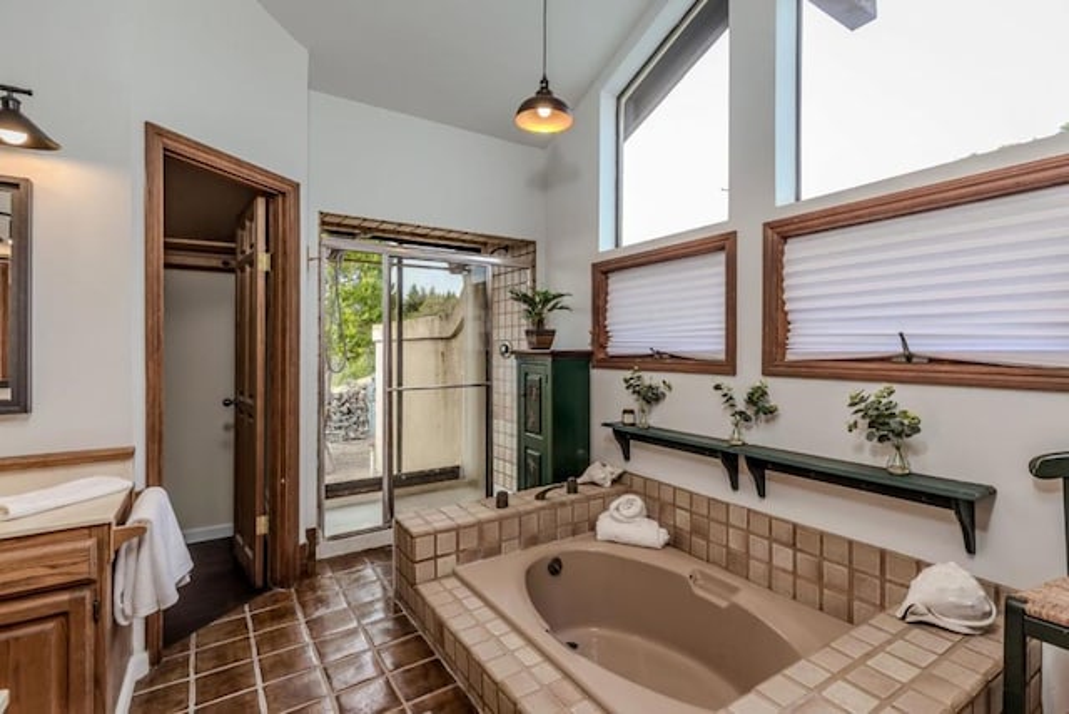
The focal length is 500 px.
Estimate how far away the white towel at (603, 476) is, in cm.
307.2
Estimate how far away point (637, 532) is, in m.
2.65
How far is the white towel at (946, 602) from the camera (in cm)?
159.1
